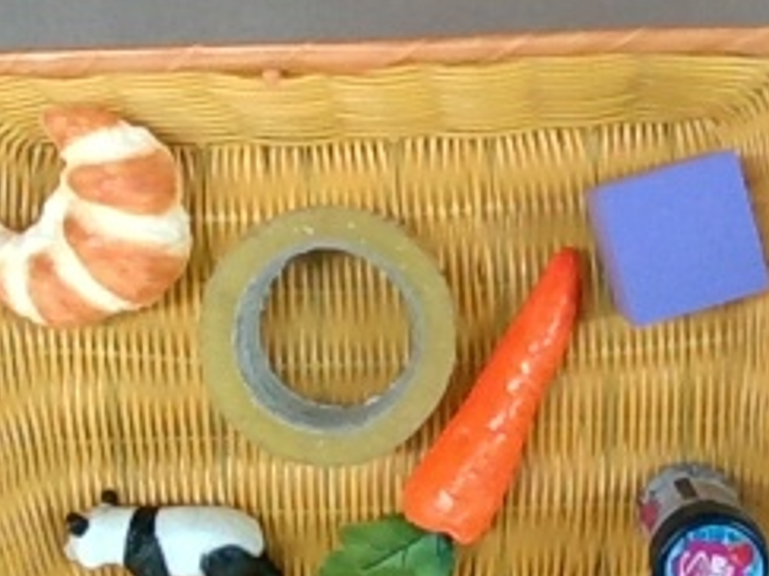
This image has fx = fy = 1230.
With the camera looking straight north, which compass direction, east or west, leads from the tape toward the croissant?

west

Should a claim that the tape takes up less space than the basket located at 476,144 be corrected?

no

Would it be a mistake to describe the croissant as being to the right of the tape in this photo?

yes

Which of the basket located at 476,144 or the tape would throw a shadow covering less area if both stood equally far from a single light?

the tape

If you slide a card upward over the picture from the bottom, which of the tape or the croissant disappears later?

the croissant

